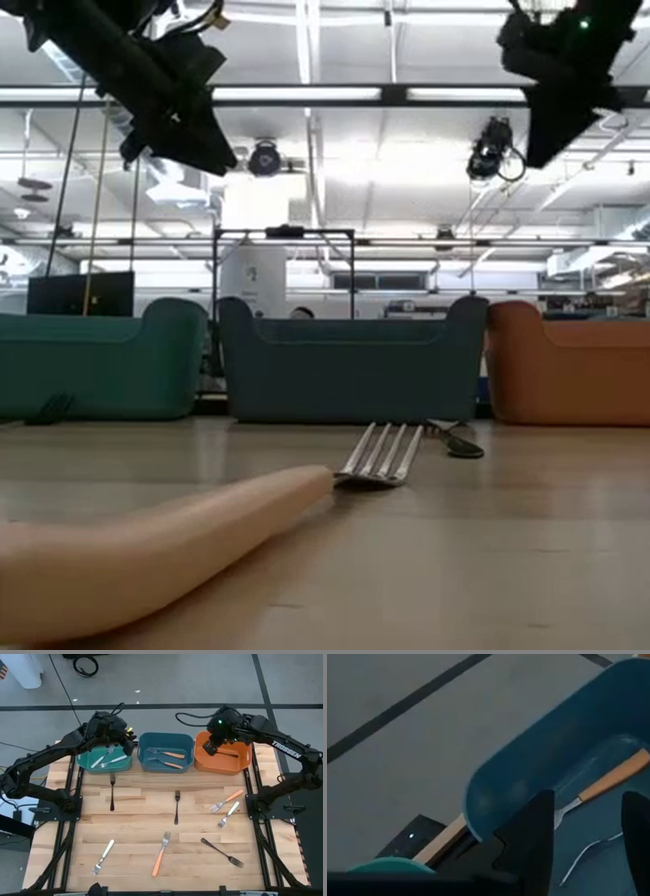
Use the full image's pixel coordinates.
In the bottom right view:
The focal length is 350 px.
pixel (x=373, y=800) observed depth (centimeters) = 142.6
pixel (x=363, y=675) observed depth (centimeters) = 183.1
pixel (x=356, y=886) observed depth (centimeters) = 3.9
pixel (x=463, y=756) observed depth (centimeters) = 149.1
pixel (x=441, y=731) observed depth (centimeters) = 157.8
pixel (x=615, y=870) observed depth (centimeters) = 34.6
